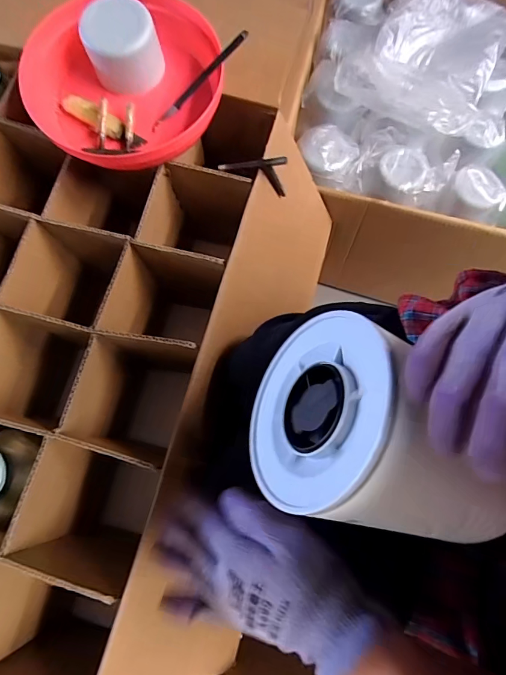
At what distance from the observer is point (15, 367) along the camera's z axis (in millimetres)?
473

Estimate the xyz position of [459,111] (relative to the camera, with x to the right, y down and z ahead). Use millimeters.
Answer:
(357, -388, 667)

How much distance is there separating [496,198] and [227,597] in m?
0.719

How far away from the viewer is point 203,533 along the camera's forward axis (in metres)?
0.288

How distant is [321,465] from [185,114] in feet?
1.469

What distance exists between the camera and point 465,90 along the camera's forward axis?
665 mm

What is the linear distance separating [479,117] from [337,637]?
79.8 centimetres

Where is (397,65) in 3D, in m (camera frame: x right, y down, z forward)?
(0.245, -0.459, 0.662)

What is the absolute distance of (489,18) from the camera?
2.360ft

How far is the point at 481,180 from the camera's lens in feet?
2.052

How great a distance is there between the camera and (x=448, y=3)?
0.716m

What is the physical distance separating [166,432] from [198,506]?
297mm

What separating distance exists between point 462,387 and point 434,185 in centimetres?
61.3

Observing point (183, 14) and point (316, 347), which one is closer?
point (316, 347)

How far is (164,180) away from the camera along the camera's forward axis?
19.94 inches

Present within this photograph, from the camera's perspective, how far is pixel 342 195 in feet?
2.119

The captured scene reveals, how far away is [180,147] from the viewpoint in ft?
1.513

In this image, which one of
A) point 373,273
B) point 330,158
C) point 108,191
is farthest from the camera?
point 373,273

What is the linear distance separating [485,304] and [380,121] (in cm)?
64.9

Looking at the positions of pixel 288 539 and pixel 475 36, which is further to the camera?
pixel 475 36

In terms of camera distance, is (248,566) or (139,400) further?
(139,400)

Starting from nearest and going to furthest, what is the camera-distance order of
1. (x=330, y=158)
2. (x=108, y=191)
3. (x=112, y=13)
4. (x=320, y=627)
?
(x=320, y=627) → (x=112, y=13) → (x=108, y=191) → (x=330, y=158)

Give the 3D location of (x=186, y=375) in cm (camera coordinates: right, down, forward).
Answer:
(-10.2, 6.0, 60.5)
